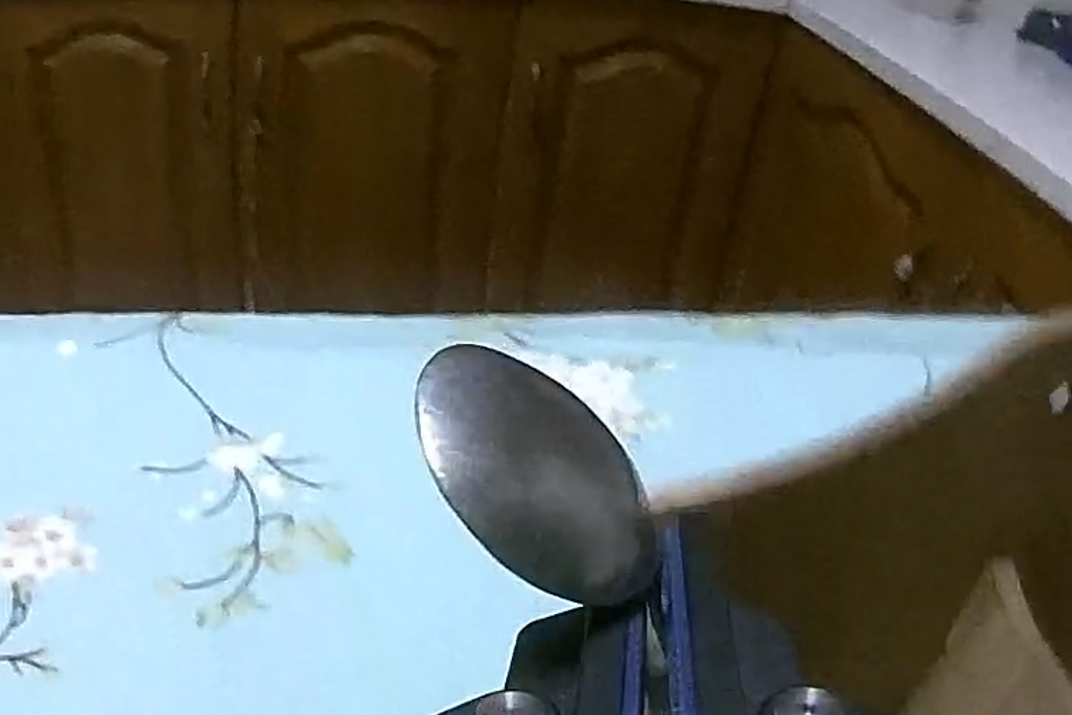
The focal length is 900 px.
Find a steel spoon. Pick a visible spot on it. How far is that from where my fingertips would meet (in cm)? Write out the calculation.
Where the fingertips would meet: at (634, 550), depth ≈ 13.1 cm
Steel spoon: at (525, 464), depth ≈ 10.2 cm
Forward = object depth - fingertip depth = 10.2 - 13.1 = -2.9 cm
Right of the fingertips ≈ -1.2 cm
Down from the fingertips ≈ -1.8 cm
Distance = √(forward² + right² + down²) = √((-2.9)² + (-1.2)² + (-1.8)²) = 3.6 cm
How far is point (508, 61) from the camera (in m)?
1.134
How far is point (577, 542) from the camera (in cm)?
10.1
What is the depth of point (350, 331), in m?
0.432
